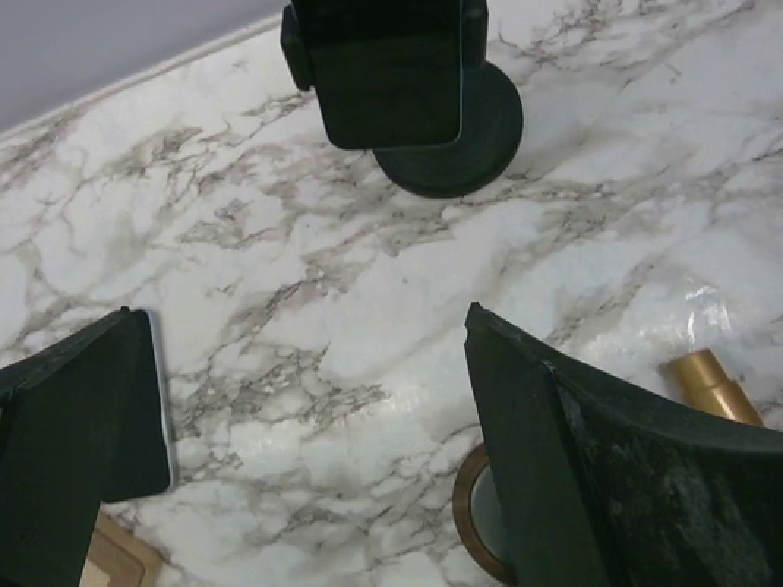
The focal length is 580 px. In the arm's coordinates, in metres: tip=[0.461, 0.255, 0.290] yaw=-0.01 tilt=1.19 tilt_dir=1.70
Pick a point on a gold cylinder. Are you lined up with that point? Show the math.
Gold cylinder: pixel (710, 393)
Going straight down, the gripper lands at: (451, 387)
Offset right in the image ≈ 0.147 m
Offset up in the image ≈ -0.011 m
Image right, in the arm's axes = (cos(yaw), sin(yaw)) = (cos(-0.01), sin(-0.01)) = (1.000, -0.010)
Image up, in the arm's axes = (-sin(yaw), cos(yaw)) = (0.010, 1.000)
Move = offset right × image right + offset up × image up = 0.147 × (1.000, -0.010) + (-0.011) × (0.010, 1.000) = (0.147, -0.012) m
Goal = tip + move = (0.461, 0.255) + (0.147, -0.012) = (0.608, 0.243) m
Distance to move = √(0.147² + (-0.012)²) = 0.147 m
Lined up (within 0.02 m)? 0.147 ≥ 0.02, so no
